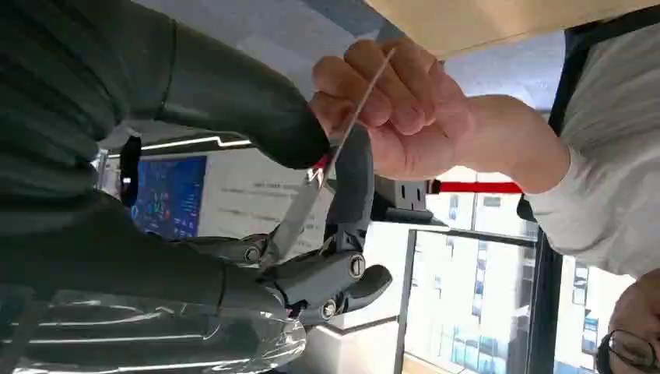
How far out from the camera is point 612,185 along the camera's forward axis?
53.8 centimetres

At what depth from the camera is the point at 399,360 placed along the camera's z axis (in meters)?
3.937

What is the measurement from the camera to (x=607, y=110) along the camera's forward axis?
0.578 m

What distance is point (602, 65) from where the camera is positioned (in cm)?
59.3

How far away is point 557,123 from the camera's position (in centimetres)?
67.9

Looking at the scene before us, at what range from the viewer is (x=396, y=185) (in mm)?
1209

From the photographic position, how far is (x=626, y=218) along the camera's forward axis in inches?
21.40

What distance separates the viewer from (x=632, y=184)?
1.745ft

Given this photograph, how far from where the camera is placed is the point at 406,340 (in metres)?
3.940
